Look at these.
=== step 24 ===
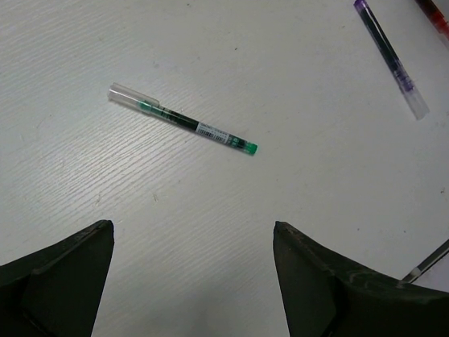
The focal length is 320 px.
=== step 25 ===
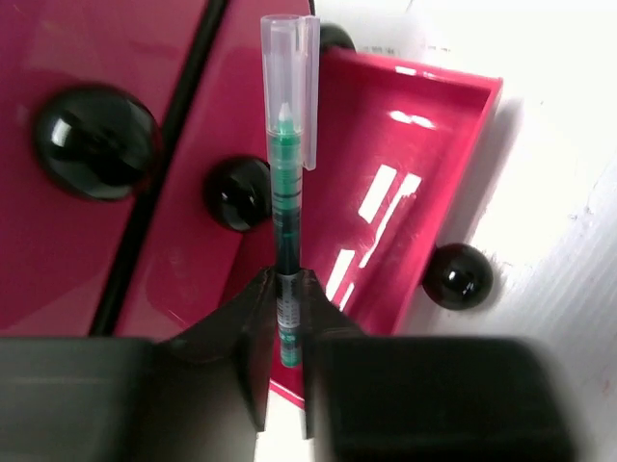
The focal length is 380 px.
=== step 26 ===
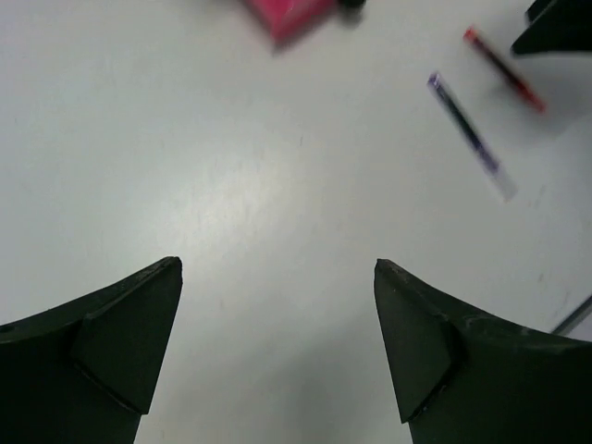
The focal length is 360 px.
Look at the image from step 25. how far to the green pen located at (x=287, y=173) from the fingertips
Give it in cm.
5.1
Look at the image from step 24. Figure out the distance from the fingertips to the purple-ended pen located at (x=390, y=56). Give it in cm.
31.5
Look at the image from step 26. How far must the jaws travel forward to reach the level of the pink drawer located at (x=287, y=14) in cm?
26.2
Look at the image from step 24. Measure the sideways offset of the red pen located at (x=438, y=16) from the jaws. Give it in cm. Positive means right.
26.3
